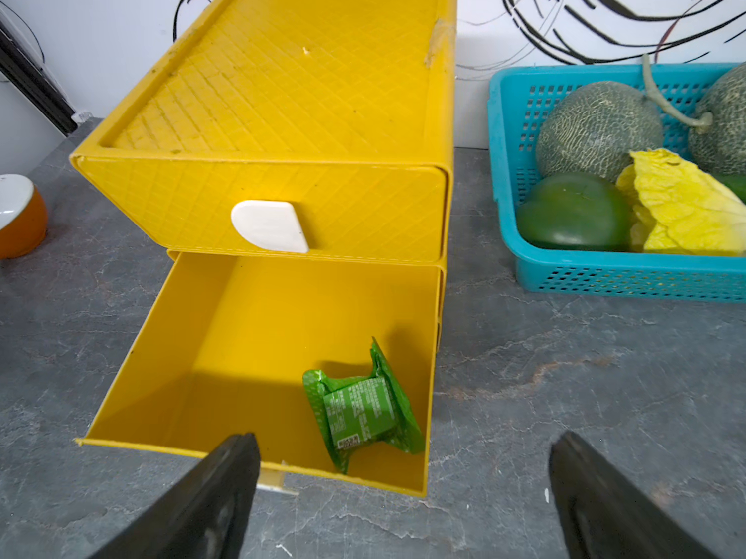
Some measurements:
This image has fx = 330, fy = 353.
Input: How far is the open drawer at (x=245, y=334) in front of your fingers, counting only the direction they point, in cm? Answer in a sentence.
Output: The along-axis distance from the fingertips to the open drawer at (x=245, y=334) works out to 14.6 cm.
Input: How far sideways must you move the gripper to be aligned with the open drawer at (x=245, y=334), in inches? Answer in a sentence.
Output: The lateral offset of the open drawer at (x=245, y=334) from the gripper fingertips is 4.9 in left.
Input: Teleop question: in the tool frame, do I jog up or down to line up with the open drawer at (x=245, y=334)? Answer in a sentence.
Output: To aim directly at the open drawer at (x=245, y=334), the end effector must shift, in its own frame, down.
